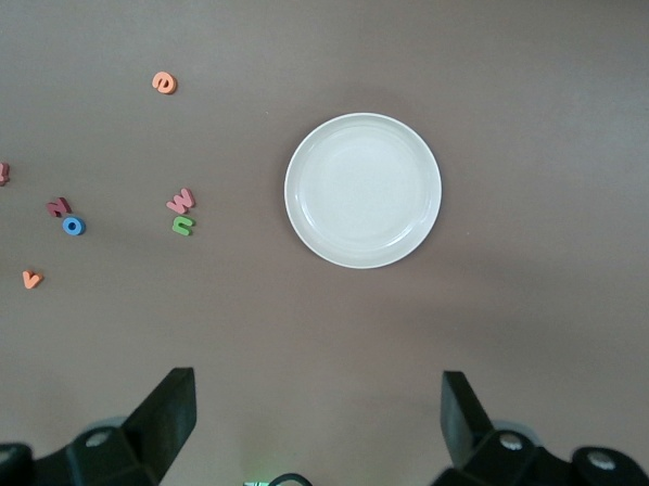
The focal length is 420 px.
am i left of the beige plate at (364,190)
yep

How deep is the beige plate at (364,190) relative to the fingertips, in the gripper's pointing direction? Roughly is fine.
40 centimetres ahead.

